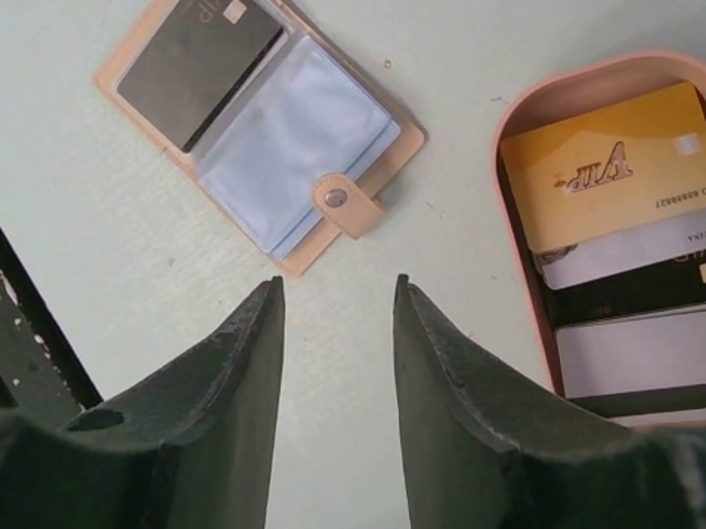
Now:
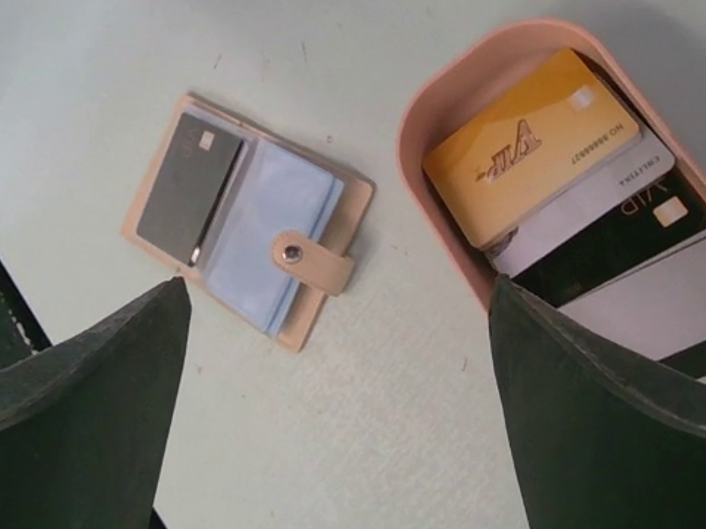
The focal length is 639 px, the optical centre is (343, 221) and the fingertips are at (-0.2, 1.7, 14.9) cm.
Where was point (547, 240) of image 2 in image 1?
[601, 266]
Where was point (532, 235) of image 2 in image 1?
[589, 257]
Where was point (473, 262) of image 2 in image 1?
[524, 262]
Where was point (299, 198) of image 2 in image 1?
[342, 126]
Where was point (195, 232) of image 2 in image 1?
[199, 116]
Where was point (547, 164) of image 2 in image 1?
[630, 197]
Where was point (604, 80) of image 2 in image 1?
out of view
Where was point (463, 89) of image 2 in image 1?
[575, 89]
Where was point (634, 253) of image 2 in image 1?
[668, 295]
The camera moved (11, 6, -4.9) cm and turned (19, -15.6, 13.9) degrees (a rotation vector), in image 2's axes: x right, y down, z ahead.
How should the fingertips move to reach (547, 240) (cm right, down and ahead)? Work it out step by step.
Same point in image 1: (601, 266)
Lens distortion: small
With the camera's turn undone = (601, 266) rotated by (-19, 15.6, -13.9) degrees = (898, 413)
Disparity in x = 898 - 547 = 351 px
Pixels from centre = 898 - 343 = 555 px
Depth = (focal length * move right - pixels from centre * move ahead) / disparity = (639 * 11 - 555 * (-4.9)) / 351 = (7029 - (-2719.5)) / 351 = 9748.5 / 351 = 27.8 cm
Right of the camera = (x - centre x) * depth / focal length = (547 - 343) * 27.8 / 639 = 8.9 cm
Down from the camera = (y - centre y) * depth / focal length = (240 - 221) * 27.8 / 639 = 0.8 cm
From the fingertips = (right, down, depth) - fingertips = (8.9, 0.8, 27.8) - (-0.2, 1.7, 14.9) = (9.1, -0.9, 12.9) cm
Would closing now pinch that exact spot? no
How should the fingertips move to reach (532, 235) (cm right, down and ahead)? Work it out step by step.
Same point in image 1: (589, 257)
Lens distortion: small
With the camera's turn undone = (589, 257) rotated by (-19, 15.6, -13.9) degrees = (876, 404)
Disparity in x = 876 - 532 = 344 px
Pixels from centre = 876 - 343 = 533 px
Depth = (focal length * move right - pixels from centre * move ahead) / disparity = (639 * 11 - 533 * (-4.9)) / 344 = (7029 - (-2611.7)) / 344 = 9640.7 / 344 = 28.0 cm
Right of the camera = (x - centre x) * depth / focal length = (532 - 343) * 28.0 / 639 = 8.3 cm
Down from the camera = (y - centre y) * depth / focal length = (235 - 221) * 28.0 / 639 = 0.6 cm
From the fingertips = (right, down, depth) - fingertips = (8.3, 0.6, 28.0) - (-0.2, 1.7, 14.9) = (8.5, -1.1, 13.1) cm
Would closing now pinch that exact spot? no
